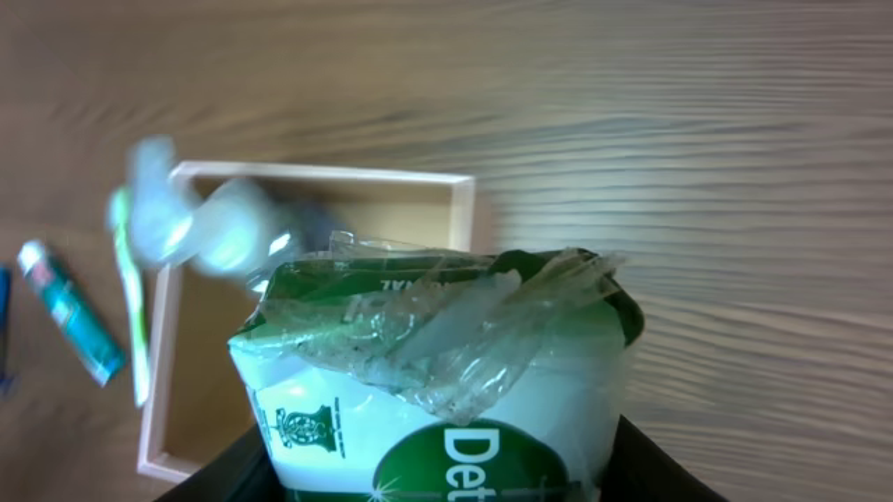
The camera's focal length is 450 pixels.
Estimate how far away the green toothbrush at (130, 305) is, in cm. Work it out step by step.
Real size ~ 18.7 cm
Endpoints: (115, 190), (144, 402)
Apparent size = sqrt((144 - 115)**2 + (402 - 190)**2) = 214 px
Distance = focal length * real size / apparent size = 450 * 18.7 / 214 = 39.3 cm
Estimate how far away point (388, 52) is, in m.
0.361
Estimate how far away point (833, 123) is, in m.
0.285
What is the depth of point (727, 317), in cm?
29.2
